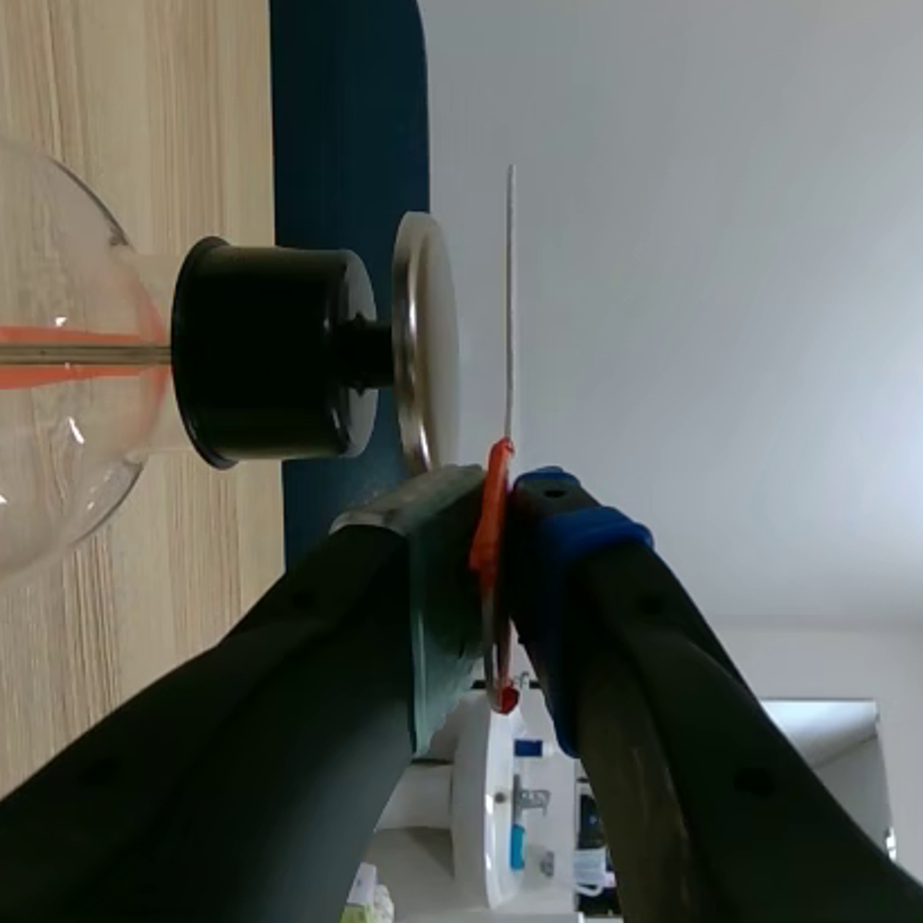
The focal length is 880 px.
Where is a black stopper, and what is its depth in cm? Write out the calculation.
Pixel: (280, 345)
Opposite edges: (282, 248), (282, 458)
Size in pixels = 458 - 248 = 210 px
Physical size ≈ 3.5 cm
Distance = focal length × physical size / size in pixels = 880 × 3.5 / 210 = 14.7 cm
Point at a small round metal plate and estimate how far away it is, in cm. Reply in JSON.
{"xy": [424, 300], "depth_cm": 13.3}
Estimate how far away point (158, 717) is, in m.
0.07
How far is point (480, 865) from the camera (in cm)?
209.3
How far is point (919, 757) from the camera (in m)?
2.47
